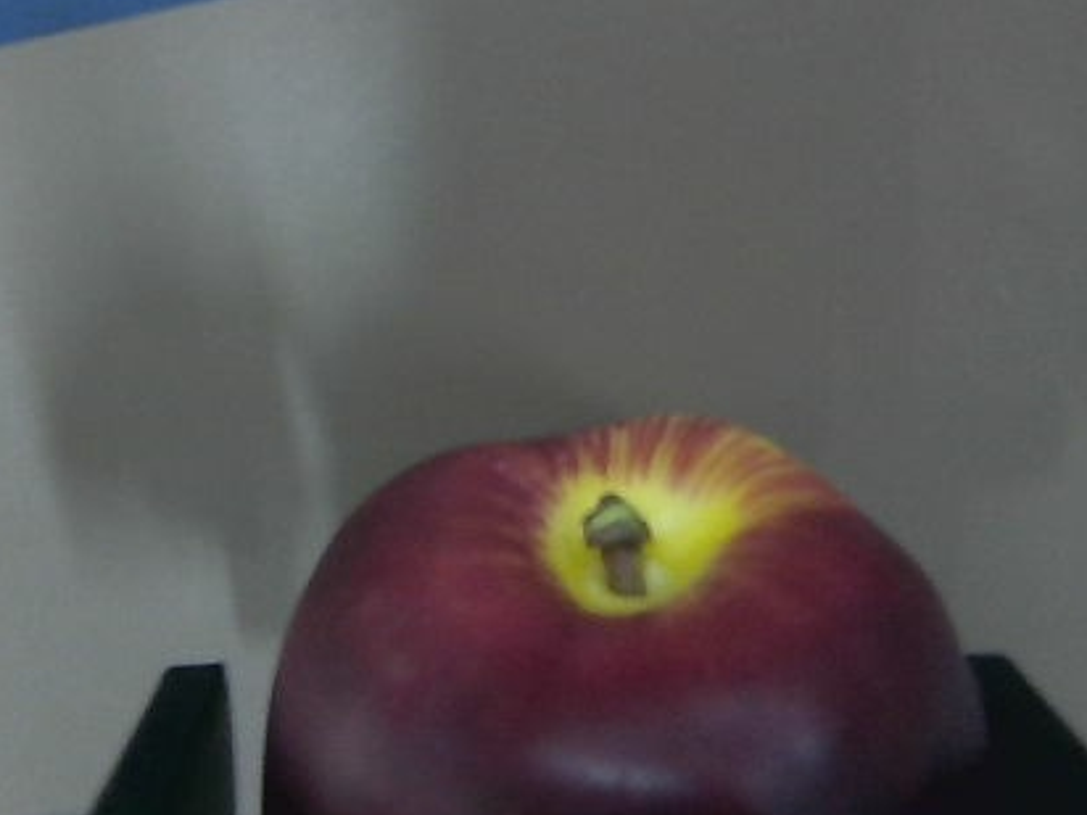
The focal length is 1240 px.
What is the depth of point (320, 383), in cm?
17.1
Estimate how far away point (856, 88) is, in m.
0.16
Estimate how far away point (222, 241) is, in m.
0.17
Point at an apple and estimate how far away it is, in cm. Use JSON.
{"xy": [623, 687], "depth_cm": 12.4}
